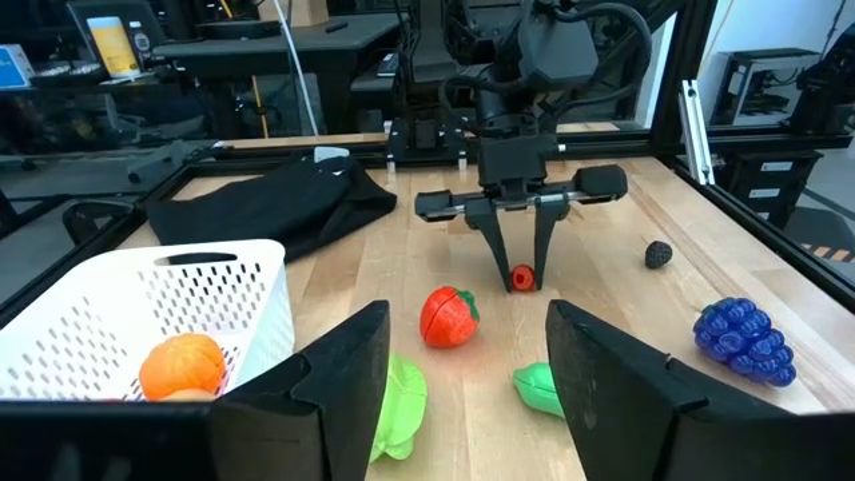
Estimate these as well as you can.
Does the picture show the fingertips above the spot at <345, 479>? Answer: Yes.
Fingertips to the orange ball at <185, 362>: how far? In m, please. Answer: The gap from the gripper tips to the orange ball at <185, 362> is around 0.252 meters.
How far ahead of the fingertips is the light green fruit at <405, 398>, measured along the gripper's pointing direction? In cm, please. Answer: Measured along the approach axis, the fingertips are short of the light green fruit at <405, 398> by 11.4 centimeters.
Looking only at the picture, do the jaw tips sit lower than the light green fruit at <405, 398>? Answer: No.
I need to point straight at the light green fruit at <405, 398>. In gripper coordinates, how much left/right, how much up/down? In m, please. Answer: To line the gripper up with the light green fruit at <405, 398> in its own frame, it should move 0.026 meters left and 0.119 meters down.
